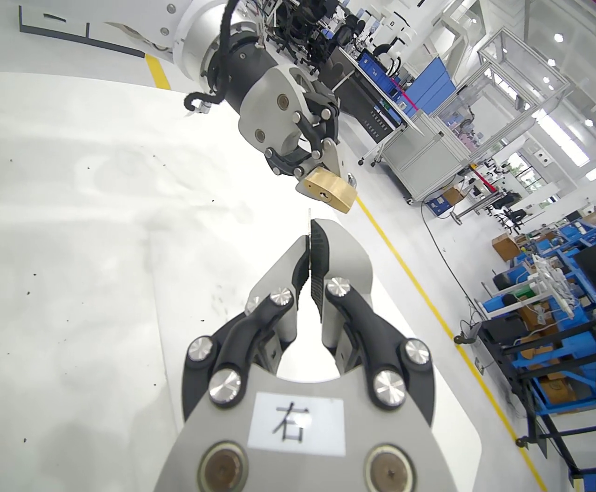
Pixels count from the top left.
What's the camera depth reading for the padlock @ (328,191)? Give it in feet. -> 0.6
How far off is the table @ (93,242) from whoever took this picture? Give it in feet. -> 0.8
I'd like the distance from the camera to point (238,142). Give it in feet. -> 1.7
Guess how far point (456,359) is from the lens. Give it in feet. -> 5.6
Give an estimate of the distance between point (344,31) and the table @ (93,242). Give it in feet. -> 14.8
From this vantage point, how far off is point (344,31)? Give it in feet. -> 10.8
Camera distance of point (386,225)? Give it in feet. -> 7.4
